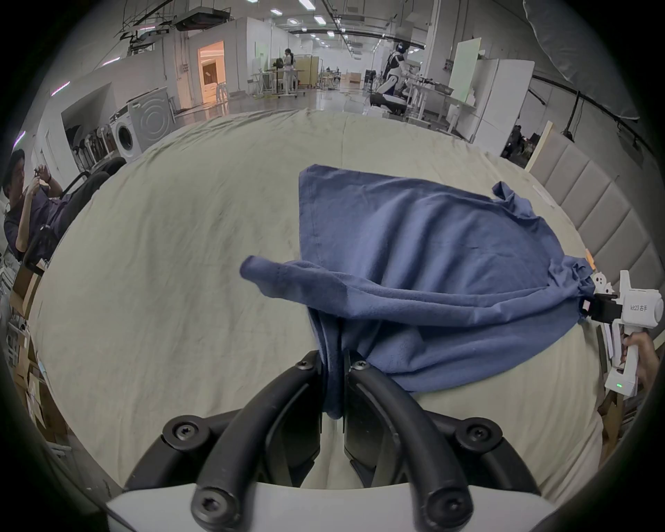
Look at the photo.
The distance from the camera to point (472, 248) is 21.7 centimetres.
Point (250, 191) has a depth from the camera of 27.5 centimetres.
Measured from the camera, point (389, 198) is 26.4 centimetres away.
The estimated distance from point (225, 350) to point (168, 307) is 8.7 centimetres.
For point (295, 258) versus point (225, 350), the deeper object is point (295, 258).
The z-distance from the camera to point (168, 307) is 16.0 centimetres.
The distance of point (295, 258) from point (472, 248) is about 22.5 centimetres.
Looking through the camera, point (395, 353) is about 13.2 centimetres away.
